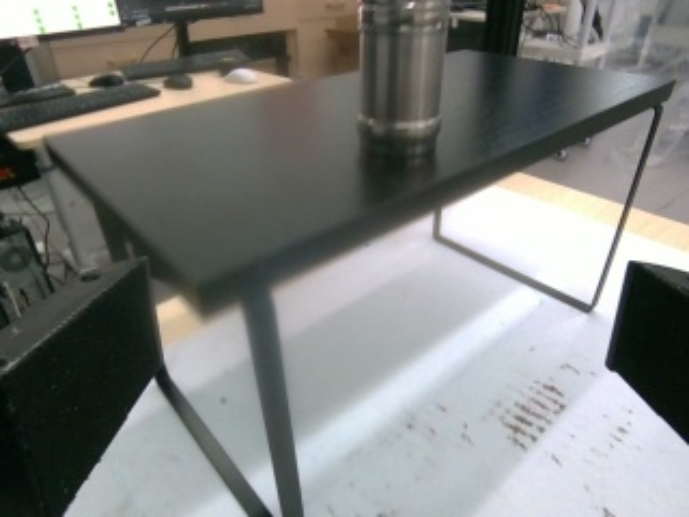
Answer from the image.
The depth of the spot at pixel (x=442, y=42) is 0.7 feet.
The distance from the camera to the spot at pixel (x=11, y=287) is 4.4 feet.
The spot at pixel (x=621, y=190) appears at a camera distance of 7.2 feet.
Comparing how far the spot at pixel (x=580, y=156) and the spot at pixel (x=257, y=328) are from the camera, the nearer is the spot at pixel (x=257, y=328).
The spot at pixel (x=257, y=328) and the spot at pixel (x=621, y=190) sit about 8.0 feet from each other.
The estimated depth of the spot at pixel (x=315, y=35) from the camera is 8.8 feet.
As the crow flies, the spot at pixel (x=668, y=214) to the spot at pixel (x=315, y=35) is 6.6 feet.
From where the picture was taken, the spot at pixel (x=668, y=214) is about 6.5 feet away.
